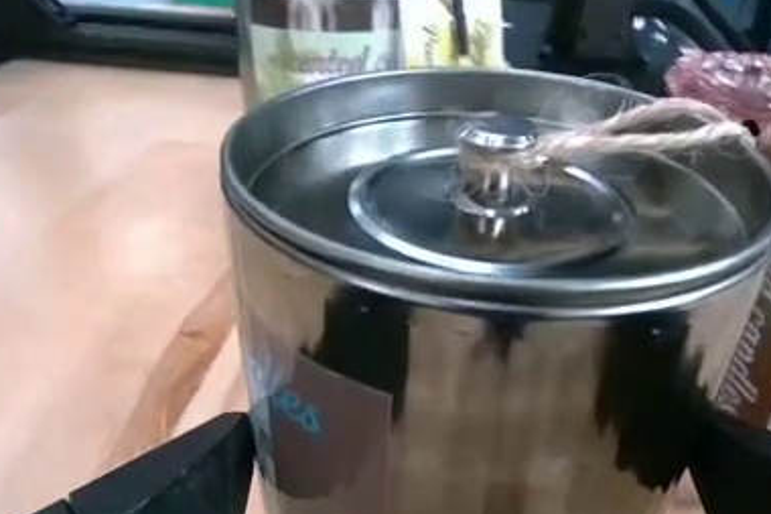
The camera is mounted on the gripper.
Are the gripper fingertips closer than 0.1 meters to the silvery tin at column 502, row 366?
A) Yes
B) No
A) Yes

